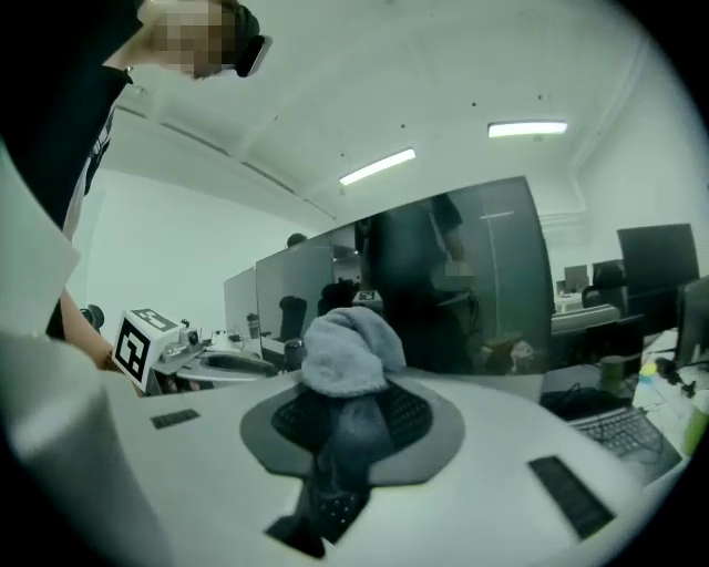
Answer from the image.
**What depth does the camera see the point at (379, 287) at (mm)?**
approximately 239 millimetres

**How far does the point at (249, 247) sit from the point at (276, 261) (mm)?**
approximately 2237 millimetres

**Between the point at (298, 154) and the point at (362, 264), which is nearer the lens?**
the point at (362, 264)

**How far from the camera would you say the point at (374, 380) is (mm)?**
approximately 79 millimetres

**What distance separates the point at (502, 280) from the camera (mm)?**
approximately 153 millimetres

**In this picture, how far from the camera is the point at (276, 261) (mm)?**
approximately 397 millimetres

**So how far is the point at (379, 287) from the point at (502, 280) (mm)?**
approximately 158 millimetres

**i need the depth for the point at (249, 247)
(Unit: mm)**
approximately 2151 millimetres

